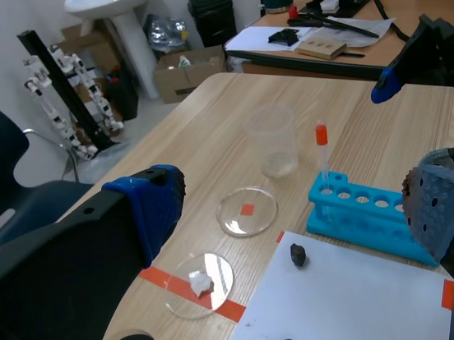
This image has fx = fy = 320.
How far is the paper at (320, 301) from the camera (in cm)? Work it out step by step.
Actual span ≈ 21.1 cm
Edges: (250, 301), (441, 301)
Span in the image = 441 − 250 = 191 px
Distance from the camera = focal length × actual span ÷ span in the image = 320 × 21.1 ÷ 191 = 35.4 cm
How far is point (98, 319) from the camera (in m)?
0.080
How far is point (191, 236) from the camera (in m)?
0.472
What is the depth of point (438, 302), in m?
0.344
